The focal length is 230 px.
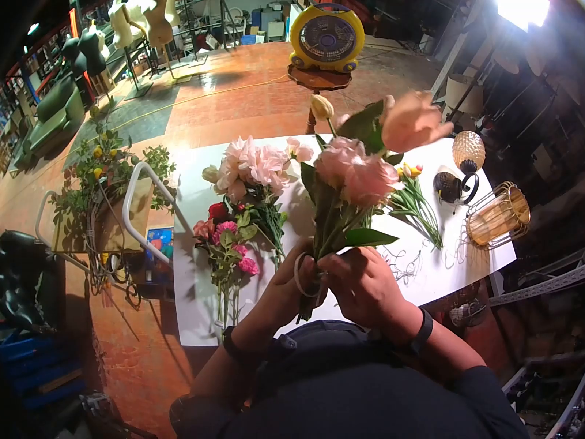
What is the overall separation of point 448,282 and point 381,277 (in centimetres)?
61.3

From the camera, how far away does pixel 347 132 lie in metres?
0.22

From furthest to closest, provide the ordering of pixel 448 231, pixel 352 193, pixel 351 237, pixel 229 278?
pixel 448 231
pixel 229 278
pixel 351 237
pixel 352 193

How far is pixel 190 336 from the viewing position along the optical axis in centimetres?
55.3

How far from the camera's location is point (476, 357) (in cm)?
22.2

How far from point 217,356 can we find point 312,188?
28.3cm

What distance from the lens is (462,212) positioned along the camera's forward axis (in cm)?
73.1

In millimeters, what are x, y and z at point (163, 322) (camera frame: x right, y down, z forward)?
(-879, 685, 1212)

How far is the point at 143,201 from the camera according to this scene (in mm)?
567

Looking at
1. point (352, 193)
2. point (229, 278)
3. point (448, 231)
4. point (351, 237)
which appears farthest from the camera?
point (448, 231)

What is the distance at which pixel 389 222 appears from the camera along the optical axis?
0.71 m

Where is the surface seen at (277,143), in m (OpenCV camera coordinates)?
(-0.046, -0.220, 0.629)

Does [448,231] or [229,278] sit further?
[448,231]

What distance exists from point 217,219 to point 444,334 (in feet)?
2.14

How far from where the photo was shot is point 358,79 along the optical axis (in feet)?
7.38

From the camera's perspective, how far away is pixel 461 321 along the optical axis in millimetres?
1049

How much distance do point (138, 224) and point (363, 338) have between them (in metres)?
0.63

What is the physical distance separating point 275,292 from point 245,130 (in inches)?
72.98

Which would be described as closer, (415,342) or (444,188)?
(415,342)

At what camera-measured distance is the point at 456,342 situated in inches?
9.29

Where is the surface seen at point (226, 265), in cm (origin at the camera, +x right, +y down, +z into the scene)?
(-17.9, 12.3, 58.0)

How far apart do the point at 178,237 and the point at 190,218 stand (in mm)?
74
